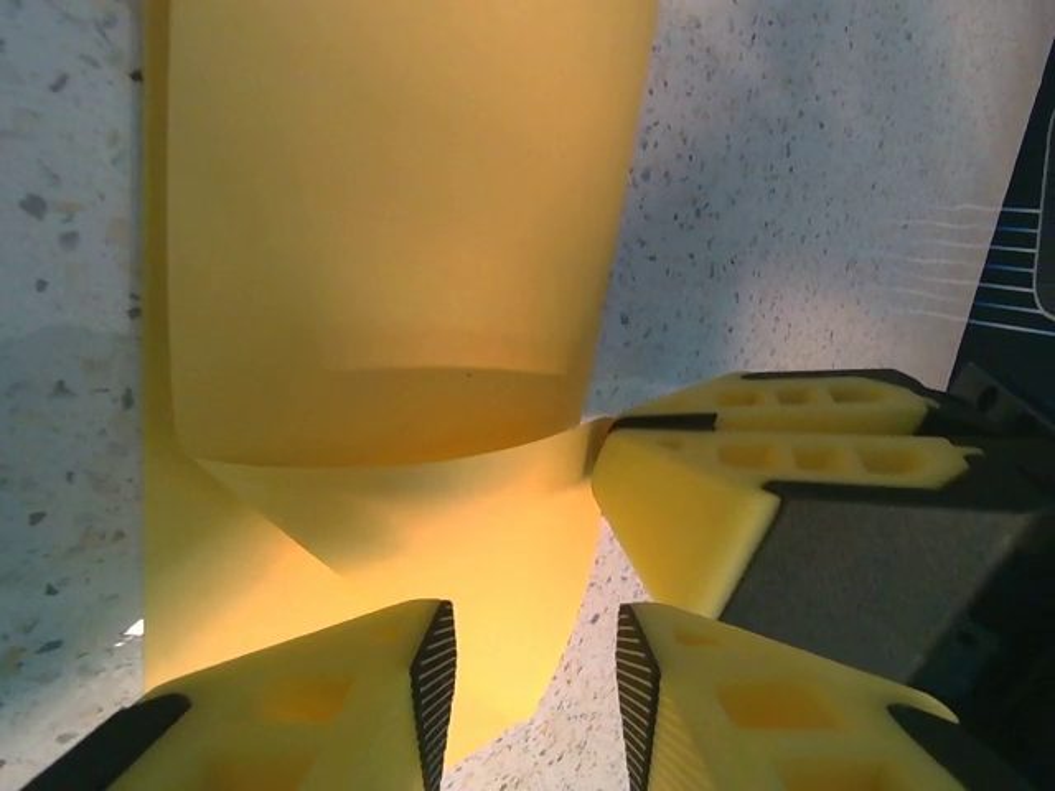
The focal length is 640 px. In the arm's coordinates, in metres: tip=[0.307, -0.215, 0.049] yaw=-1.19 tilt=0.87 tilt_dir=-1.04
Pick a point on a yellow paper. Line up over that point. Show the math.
Yellow paper: at (386, 180)
Spot straight below the gripper: (388, 541)
Gap right in the image: about 0.008 m
Gap up in the image: about 0.061 m
Image right, in the arm's axes = (cos(yaw), sin(yaw)) = (cos(-1.19), sin(-1.19)) = (0.372, -0.928)
Image up, in the arm's axes = (-sin(yaw), cos(yaw)) = (0.928, 0.372)
Move = gap right * image right + gap up * image up = 0.008 * (0.372, -0.928) + 0.061 * (0.928, 0.372) = (0.060, 0.015) m
Goal = tip + move = (0.307, -0.215) + (0.060, 0.015) = (0.367, -0.200) m
Distance to move = sqrt(0.060^2 + 0.015^2) = 0.062 m
Lined up before the move (within 0.02 m)? 0.062 >= 0.02, so no
